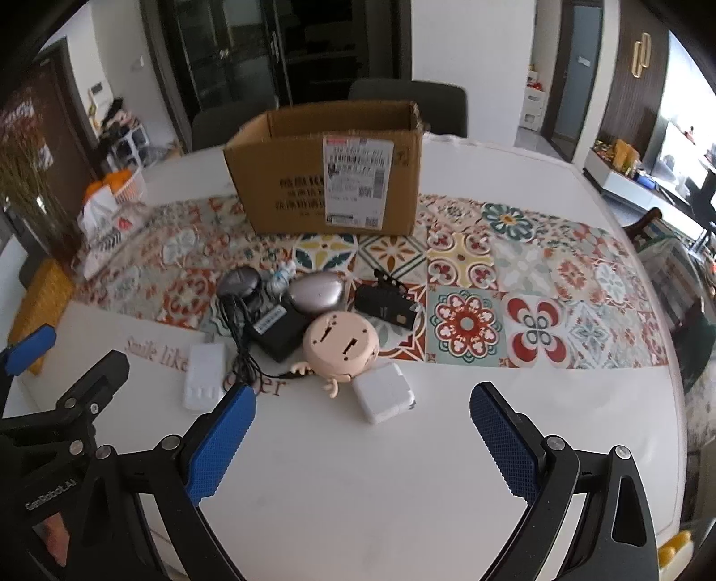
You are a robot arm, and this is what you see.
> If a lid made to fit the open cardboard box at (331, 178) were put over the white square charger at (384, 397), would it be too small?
no
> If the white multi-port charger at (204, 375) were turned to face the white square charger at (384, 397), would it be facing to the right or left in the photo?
right
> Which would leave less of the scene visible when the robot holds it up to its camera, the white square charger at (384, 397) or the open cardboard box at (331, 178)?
the open cardboard box
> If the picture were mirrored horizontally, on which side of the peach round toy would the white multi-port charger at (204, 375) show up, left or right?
right
